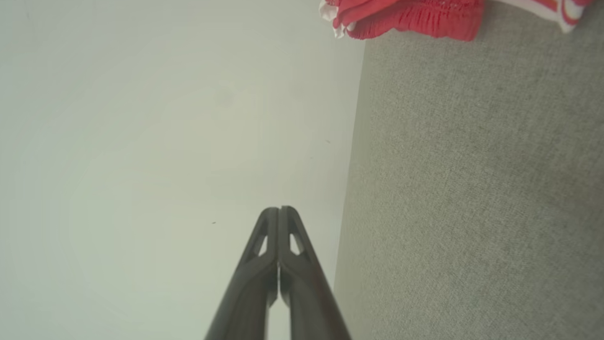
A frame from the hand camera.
The depth of the point at (145, 156) is 583 millimetres.
The distance from the camera to the point at (136, 10) exceeds that to the point at (461, 186) by 310 millimetres.
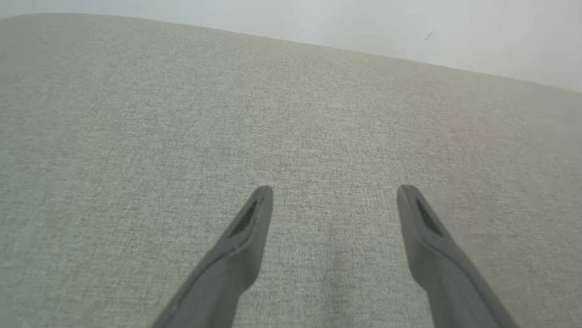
The depth of the point at (458, 281) is 64 millimetres.
The distance from the camera to the point at (181, 100) exceeds that to the point at (192, 246) by 87 millimetres.
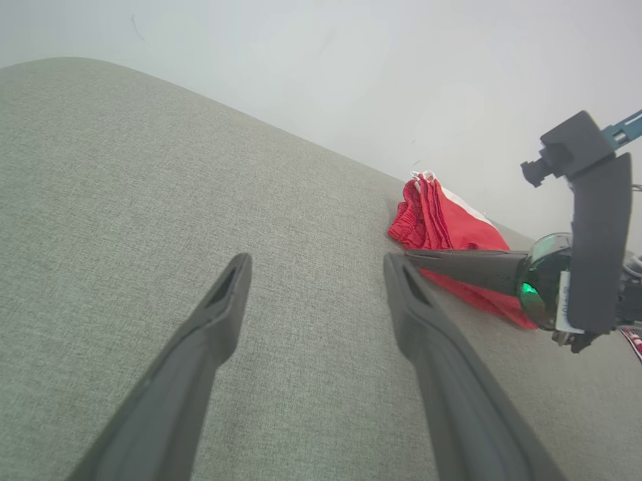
The depth of the point at (298, 196) is 336 millimetres.
The distance from the camera to the point at (111, 137) exceeds that to the point at (556, 310) by 119 millimetres.
